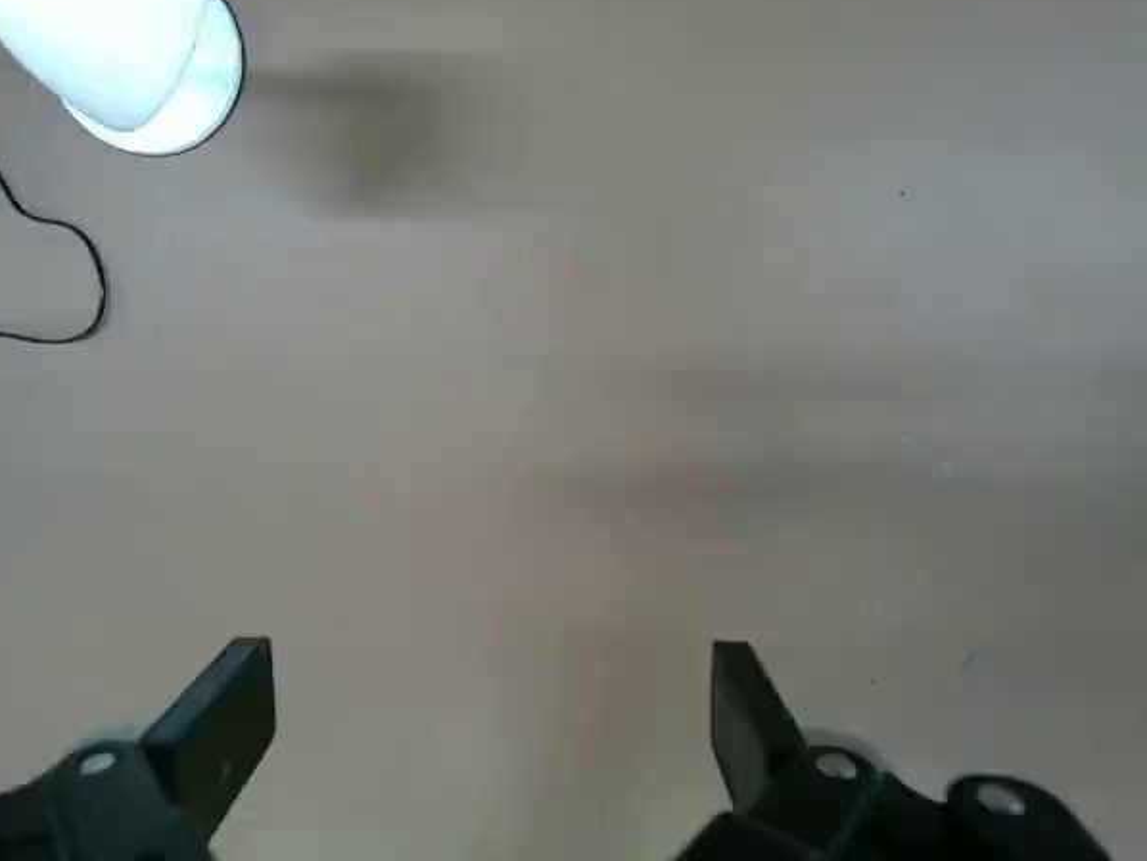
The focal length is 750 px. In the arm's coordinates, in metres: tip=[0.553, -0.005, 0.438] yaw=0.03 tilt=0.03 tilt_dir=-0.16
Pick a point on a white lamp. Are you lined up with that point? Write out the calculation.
White lamp: pixel (121, 25)
Where the gripper would land: (520, 401)
Offset right in the image ≈ -0.147 m
Offset up in the image ≈ 0.180 m
Image right, in the arm's axes = (cos(yaw), sin(yaw)) = (cos(0.03), sin(0.03)) = (1.000, 0.030)
Image up, in the arm's axes = (-sin(yaw), cos(yaw)) = (-0.030, 1.000)
Move = offset right * image right + offset up * image up = -0.147 * (1.000, 0.030) + 0.180 * (-0.030, 1.000) = (-0.152, 0.176) m
Goal = tip + move = (0.553, -0.005) + (-0.152, 0.176) = (0.401, 0.171) m
Distance to move = sqrt((-0.152)^2 + 0.176^2) = 0.233 m
Lined up (within 0.02 m)? 0.233 >= 0.02, so no
